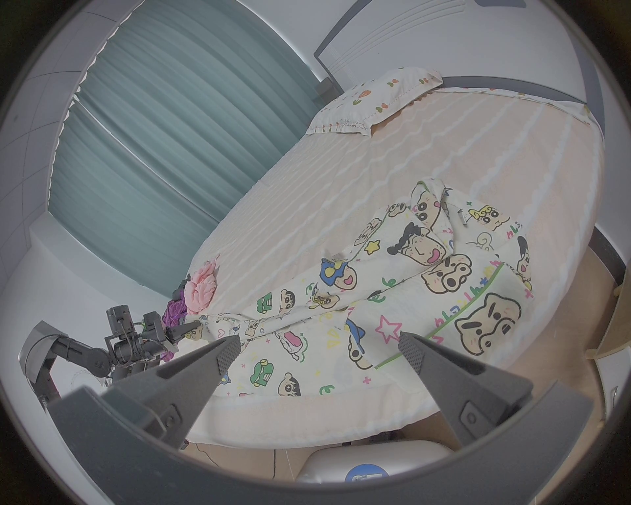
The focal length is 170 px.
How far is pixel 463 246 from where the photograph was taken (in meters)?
0.135

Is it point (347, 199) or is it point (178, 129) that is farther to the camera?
point (178, 129)

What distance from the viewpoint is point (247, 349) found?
0.846ft

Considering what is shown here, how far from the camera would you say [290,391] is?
0.177m

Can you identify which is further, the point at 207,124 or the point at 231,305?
the point at 207,124

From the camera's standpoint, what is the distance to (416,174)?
0.250m

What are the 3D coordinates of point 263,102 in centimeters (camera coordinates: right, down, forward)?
(-44.3, -129.5, 113.1)

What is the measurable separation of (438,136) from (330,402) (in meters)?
0.483

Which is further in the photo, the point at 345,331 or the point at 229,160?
the point at 229,160

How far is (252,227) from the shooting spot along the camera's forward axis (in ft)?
2.118

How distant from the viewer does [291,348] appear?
0.715 ft

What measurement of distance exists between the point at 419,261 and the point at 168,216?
213.2 cm

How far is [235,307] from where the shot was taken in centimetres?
40.3

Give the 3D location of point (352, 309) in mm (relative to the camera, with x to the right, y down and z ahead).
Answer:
(37, 57, 164)

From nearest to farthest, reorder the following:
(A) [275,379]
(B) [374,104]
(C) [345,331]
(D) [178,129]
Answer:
(C) [345,331] → (A) [275,379] → (B) [374,104] → (D) [178,129]

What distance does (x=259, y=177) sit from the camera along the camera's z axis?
59.77 inches

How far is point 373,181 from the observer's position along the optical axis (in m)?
0.314

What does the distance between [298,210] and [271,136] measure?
4.376ft

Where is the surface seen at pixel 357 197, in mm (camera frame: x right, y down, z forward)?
(83, -109, 321)

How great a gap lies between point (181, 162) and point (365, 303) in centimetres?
187.8

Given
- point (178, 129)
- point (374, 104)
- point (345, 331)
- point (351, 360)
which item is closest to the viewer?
point (351, 360)

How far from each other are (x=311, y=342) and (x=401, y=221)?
184 mm

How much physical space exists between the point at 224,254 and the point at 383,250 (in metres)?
0.732
